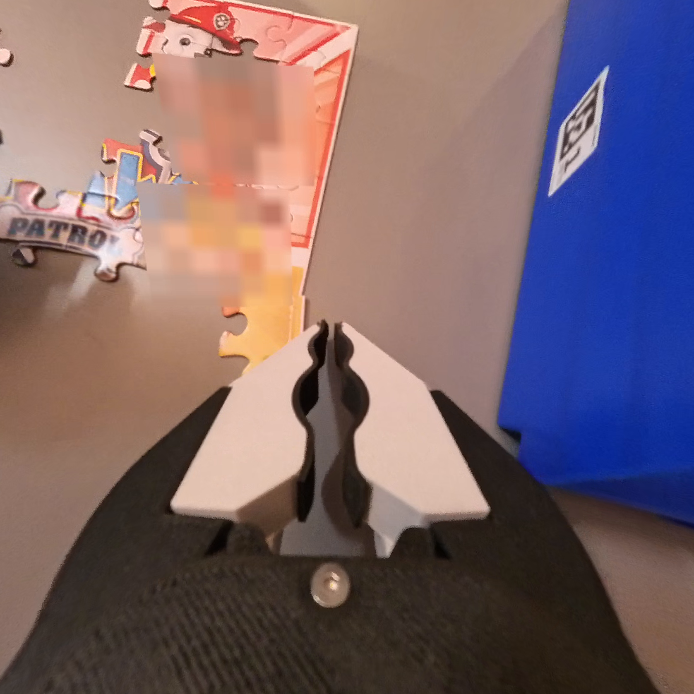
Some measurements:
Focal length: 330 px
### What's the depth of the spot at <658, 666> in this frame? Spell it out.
One hundred forty-four millimetres

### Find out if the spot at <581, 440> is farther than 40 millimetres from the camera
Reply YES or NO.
YES

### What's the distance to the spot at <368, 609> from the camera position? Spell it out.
Forty-seven millimetres

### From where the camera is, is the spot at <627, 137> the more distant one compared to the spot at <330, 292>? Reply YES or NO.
NO

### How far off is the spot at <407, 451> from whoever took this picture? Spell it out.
Seventy-six millimetres

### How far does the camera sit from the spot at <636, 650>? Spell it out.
One hundred forty-five millimetres

